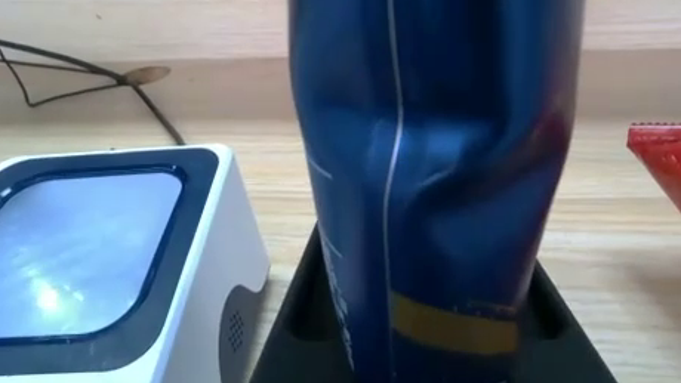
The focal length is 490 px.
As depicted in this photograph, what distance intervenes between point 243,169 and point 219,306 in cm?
16.6

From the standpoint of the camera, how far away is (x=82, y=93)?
0.457m

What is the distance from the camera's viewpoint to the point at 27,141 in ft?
1.294

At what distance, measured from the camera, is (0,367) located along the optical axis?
126 millimetres

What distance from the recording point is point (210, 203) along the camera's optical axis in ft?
0.553

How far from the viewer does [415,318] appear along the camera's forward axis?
0.061 meters

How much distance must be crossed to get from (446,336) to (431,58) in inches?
1.38

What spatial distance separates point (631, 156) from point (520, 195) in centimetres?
26.2

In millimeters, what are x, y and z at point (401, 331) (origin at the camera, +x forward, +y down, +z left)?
(62, 18, -8)

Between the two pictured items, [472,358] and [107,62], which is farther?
[107,62]

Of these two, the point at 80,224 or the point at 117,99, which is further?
the point at 117,99

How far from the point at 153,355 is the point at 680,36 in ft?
1.463

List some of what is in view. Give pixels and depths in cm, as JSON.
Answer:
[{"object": "scanner", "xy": [65, 303], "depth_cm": 14.0}, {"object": "blue packet", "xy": [437, 170], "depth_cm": 5.1}]

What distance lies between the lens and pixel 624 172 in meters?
0.258

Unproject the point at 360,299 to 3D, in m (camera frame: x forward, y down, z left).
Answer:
(0.061, 0.014, -0.003)

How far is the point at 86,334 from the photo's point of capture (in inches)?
5.12

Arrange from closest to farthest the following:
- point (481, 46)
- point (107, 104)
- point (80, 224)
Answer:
point (481, 46) → point (80, 224) → point (107, 104)

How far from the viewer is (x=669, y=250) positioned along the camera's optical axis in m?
0.206
